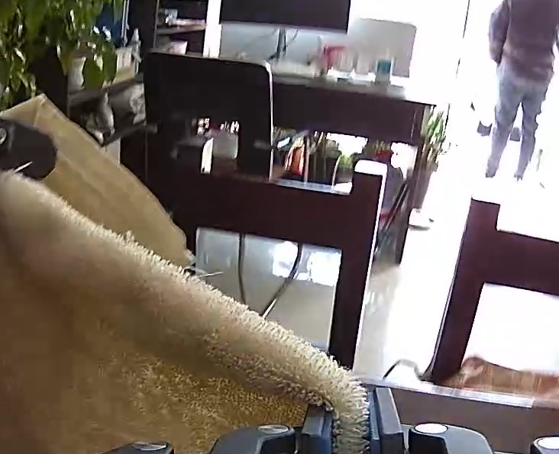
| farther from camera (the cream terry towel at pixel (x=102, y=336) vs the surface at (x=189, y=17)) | the surface at (x=189, y=17) |
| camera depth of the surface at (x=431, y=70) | 3.45 meters |
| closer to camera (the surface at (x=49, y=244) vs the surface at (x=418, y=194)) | the surface at (x=49, y=244) |
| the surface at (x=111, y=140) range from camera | 2.10 meters |
